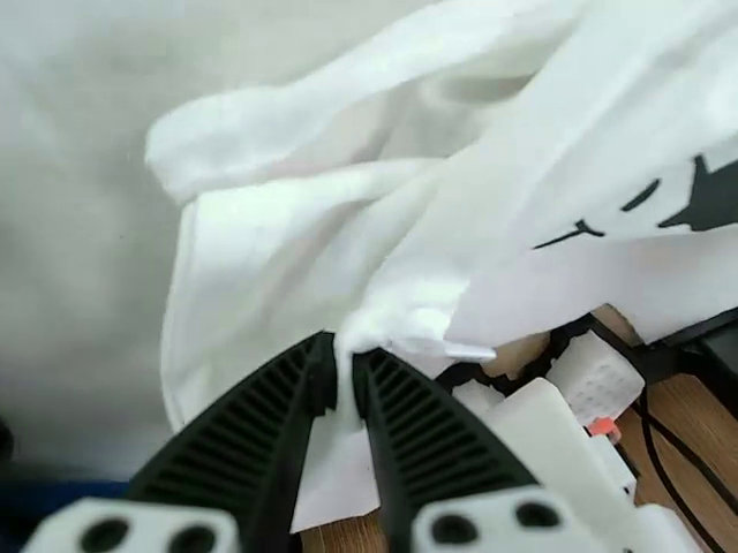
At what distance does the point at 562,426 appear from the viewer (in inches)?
7.98

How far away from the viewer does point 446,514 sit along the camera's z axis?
0.076m

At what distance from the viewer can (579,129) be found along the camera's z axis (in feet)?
0.414

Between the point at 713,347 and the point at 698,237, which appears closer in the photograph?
the point at 698,237

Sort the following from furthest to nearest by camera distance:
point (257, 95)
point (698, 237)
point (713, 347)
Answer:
1. point (713, 347)
2. point (698, 237)
3. point (257, 95)

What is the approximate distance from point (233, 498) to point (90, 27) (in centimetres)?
8.7

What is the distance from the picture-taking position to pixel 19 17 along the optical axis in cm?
9.1

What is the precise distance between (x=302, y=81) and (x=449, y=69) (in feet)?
0.113

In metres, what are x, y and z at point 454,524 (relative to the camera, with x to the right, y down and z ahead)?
(0.013, 0.036, 0.076)

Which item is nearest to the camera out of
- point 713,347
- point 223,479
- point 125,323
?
point 223,479

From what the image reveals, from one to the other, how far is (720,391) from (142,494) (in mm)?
275

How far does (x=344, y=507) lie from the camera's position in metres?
0.262

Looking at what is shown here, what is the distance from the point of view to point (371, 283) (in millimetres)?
142

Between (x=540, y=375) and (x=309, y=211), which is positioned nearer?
(x=309, y=211)

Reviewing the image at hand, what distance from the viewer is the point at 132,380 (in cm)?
15.9

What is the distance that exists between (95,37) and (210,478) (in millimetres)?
82

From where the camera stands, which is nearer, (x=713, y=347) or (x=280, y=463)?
(x=280, y=463)

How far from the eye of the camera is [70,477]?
18.1cm

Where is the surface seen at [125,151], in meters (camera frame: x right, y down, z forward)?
(-0.052, -0.027, 0.113)

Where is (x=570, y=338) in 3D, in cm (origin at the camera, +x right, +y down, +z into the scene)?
(8.6, 2.7, 22.3)

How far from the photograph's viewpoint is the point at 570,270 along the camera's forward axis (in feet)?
0.624

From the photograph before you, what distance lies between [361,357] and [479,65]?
7.6cm

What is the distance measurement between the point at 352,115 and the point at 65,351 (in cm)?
10.1
